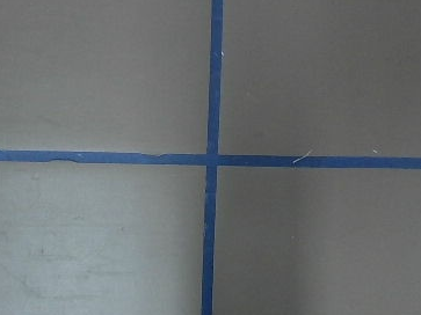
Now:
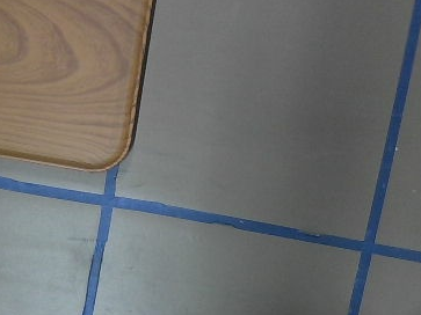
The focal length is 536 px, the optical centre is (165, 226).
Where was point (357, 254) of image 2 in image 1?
[203, 168]
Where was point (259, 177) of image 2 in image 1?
[89, 106]
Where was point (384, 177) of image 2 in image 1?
[216, 86]
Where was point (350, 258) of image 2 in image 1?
[197, 174]
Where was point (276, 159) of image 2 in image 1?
[103, 84]
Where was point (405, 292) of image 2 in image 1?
[258, 199]
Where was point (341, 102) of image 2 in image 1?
[158, 15]
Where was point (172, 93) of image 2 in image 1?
out of view
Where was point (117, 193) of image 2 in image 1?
out of view
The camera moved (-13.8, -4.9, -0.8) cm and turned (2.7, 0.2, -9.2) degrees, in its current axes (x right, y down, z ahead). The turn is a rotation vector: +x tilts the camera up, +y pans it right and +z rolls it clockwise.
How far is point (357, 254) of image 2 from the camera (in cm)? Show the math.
Match in image 1: (203, 168)
Lens distortion: small
With the camera's turn undone = (203, 168) rotated by (-2.7, -0.2, 9.2) degrees = (208, 200)
Shift in x = 208 − 357 = -149 px
Pixels from centre = 208 − 165 = 43 px
Depth = (focal length × move right − pixels from centre × move ahead) ÷ shift = (536 × (-13.8) − 43 × (-0.8)) ÷ (-149) = (-7396.8 − (-34.4)) ÷ (-149) = -7362.4 ÷ (-149) = 49.4 cm
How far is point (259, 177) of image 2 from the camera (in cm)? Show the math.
Match in image 1: (89, 106)
Lens distortion: small
With the camera's turn undone = (89, 106) rotated by (-2.7, -0.2, 9.2) degrees = (106, 122)
Shift in x = 106 − 259 = -153 px
Pixels from centre = 106 − 165 = -59 px
Depth = (focal length × move right − pixels from centre × move ahead) ÷ shift = (536 × (-13.8) − (-59) × (-0.8)) ÷ (-153) = (-7396.8 − 47.2) ÷ (-153) = -7444 ÷ (-153) = 48.7 cm
